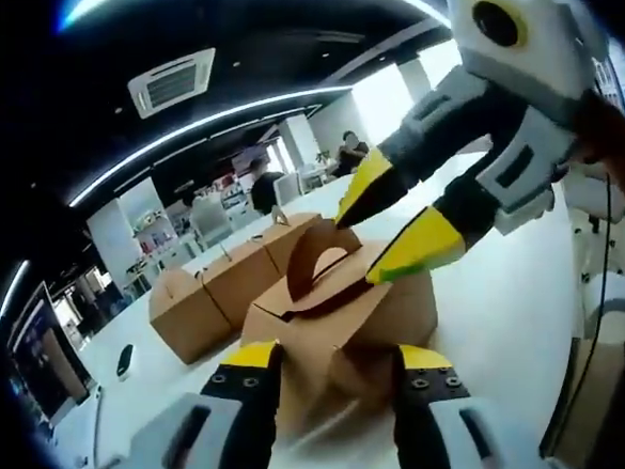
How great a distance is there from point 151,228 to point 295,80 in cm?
371.9

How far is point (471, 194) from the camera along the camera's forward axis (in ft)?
0.245

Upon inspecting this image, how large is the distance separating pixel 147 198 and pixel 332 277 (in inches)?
169.69

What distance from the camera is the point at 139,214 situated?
3112mm

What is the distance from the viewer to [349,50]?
9.707ft

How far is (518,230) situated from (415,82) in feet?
15.111

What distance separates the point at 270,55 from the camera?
239.1 cm

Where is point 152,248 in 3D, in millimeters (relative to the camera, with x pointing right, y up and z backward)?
(-2737, -200, -3112)

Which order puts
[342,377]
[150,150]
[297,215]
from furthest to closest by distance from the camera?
1. [150,150]
2. [297,215]
3. [342,377]

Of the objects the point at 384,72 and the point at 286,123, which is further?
the point at 286,123

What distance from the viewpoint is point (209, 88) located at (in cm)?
252.7

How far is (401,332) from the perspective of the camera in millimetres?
116

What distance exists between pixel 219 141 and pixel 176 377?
5.653 m

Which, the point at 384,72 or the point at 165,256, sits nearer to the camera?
the point at 165,256

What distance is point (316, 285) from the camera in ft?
0.445

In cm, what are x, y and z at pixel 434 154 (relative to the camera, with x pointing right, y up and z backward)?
(6.3, 4.3, -10.1)

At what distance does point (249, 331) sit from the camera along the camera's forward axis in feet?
0.472

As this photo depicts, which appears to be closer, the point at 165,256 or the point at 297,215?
the point at 297,215

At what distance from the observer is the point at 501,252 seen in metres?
0.192

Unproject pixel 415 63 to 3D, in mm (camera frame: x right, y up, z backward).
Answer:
(1879, 3361, -3080)

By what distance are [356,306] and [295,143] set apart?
571.4cm

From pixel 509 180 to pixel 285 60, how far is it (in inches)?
149.26

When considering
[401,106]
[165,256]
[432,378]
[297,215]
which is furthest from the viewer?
[401,106]
